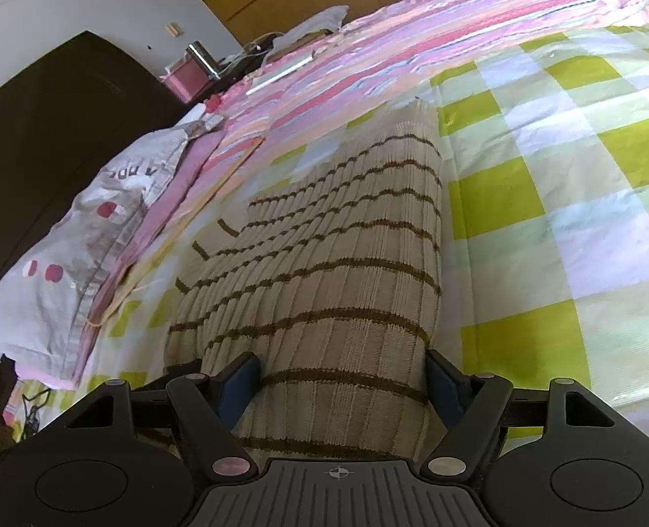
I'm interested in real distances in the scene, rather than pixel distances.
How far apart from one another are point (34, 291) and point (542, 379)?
25.74 inches

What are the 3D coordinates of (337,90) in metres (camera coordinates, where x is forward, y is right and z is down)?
(0.548, 0.019, -0.279)

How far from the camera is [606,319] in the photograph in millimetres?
123

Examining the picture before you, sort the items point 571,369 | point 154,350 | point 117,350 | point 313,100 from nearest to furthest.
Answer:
point 571,369 < point 154,350 < point 117,350 < point 313,100

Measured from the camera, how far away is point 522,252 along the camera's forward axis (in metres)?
0.168

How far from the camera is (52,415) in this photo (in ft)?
1.363

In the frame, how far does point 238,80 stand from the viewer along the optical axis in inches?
47.25

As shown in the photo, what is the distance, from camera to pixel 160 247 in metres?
0.546

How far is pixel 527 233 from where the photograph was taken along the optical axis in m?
0.174

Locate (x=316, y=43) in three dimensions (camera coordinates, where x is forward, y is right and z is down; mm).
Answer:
(1000, -31, -686)

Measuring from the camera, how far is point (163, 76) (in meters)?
1.240

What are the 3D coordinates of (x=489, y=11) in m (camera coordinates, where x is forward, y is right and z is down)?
(0.439, 0.256, -0.403)

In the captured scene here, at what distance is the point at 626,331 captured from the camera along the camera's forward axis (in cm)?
11.4

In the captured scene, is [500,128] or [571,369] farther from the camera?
[500,128]

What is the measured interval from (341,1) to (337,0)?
0.073ft

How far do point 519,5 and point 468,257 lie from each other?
0.501 meters

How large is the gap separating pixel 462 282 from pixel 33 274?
0.632 m

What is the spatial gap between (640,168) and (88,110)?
1.359 metres

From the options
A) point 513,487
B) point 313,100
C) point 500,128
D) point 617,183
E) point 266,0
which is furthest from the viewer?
point 266,0

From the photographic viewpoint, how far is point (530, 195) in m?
0.187

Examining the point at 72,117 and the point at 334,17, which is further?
the point at 334,17

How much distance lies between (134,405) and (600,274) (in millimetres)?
186

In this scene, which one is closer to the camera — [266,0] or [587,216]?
[587,216]
